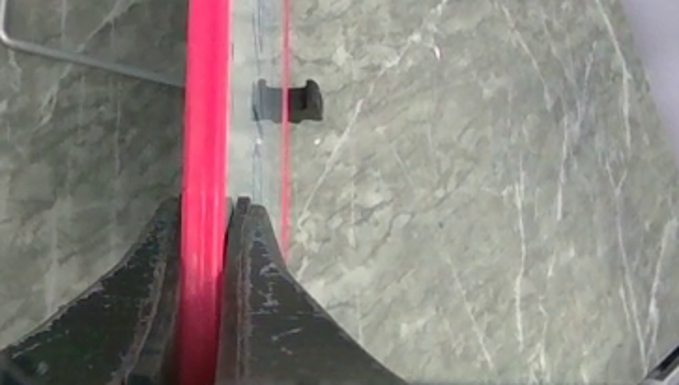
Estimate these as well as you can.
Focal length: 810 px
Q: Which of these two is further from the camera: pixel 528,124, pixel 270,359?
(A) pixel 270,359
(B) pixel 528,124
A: B
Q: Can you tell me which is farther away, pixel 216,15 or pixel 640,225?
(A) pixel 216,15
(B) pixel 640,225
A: B
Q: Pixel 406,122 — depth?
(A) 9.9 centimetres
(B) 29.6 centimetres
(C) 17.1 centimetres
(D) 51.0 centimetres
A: D
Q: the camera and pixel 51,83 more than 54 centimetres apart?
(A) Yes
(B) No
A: B
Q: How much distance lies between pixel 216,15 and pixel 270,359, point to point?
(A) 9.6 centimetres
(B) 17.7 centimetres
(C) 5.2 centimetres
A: C
